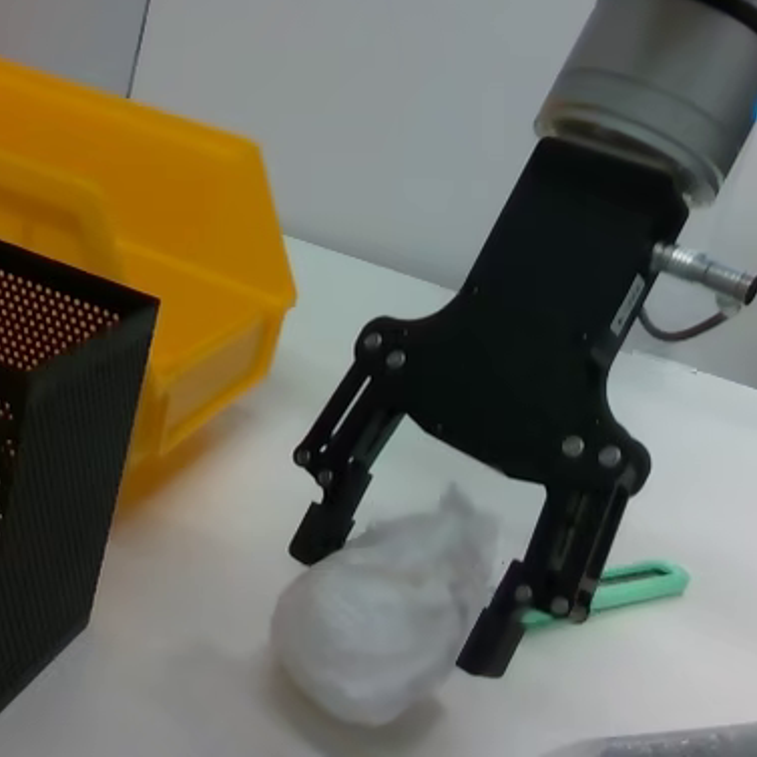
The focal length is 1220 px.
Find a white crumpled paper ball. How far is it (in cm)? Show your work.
Location: (388, 627)
Endpoints: (295, 683), (497, 542)
Size in the image = √((497 - 295)² + (683 - 542)²) = 246 px
Real size ≈ 7.3 cm
Depth = focal length × real size / size in the image = 1220 × 7.3 / 246 = 36.2 cm
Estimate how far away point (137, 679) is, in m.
0.359
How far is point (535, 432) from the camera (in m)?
0.329
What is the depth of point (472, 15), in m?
0.777
